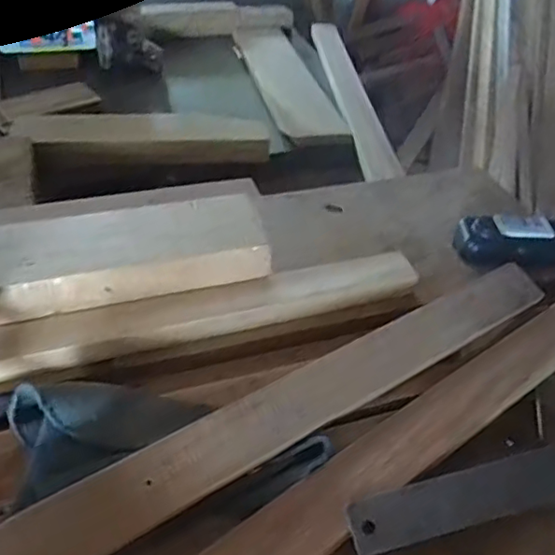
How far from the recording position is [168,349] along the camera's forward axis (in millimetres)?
434

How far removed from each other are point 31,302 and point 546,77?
191.0 cm

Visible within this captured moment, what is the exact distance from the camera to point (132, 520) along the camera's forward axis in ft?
1.050

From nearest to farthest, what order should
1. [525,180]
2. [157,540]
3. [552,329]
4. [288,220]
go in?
[157,540] → [552,329] → [288,220] → [525,180]

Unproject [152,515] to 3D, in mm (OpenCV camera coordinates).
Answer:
(-68, 130, 325)

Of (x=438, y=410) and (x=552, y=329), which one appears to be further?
(x=552, y=329)

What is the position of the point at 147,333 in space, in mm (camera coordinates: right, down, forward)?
(-95, 41, 433)

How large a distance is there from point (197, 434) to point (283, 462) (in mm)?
56

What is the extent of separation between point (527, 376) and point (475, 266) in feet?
0.398

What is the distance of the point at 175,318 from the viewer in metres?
0.442

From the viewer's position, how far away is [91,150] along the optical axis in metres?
0.717

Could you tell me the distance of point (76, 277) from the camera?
1.371 ft

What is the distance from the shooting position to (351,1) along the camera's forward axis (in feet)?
7.357

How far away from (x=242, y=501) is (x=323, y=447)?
5.9 cm

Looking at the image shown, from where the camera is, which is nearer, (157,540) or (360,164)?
(157,540)

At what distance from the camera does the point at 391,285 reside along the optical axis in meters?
0.487

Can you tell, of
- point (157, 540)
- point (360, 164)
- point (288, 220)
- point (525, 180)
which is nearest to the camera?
point (157, 540)

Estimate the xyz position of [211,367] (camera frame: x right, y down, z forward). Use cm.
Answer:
(-4.9, 6.6, 43.7)

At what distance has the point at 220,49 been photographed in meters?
1.074

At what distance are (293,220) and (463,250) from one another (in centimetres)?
15.9

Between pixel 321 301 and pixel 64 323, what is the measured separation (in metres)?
0.192

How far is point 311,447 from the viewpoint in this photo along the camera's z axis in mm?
368

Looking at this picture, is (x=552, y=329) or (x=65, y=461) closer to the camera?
(x=65, y=461)
